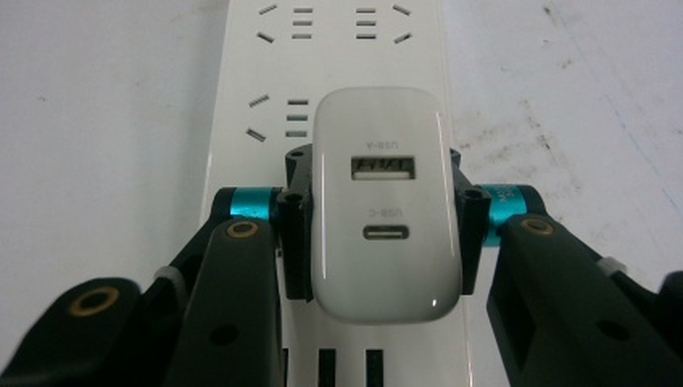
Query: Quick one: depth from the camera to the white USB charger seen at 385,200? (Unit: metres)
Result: 0.081m
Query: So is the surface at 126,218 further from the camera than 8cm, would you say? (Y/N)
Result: Y
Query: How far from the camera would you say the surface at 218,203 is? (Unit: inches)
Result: 3.5in
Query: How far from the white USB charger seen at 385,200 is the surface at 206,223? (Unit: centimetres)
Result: 4.4cm
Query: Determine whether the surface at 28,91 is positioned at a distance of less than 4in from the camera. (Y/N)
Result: N
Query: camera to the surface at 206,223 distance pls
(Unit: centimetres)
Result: 8.5cm
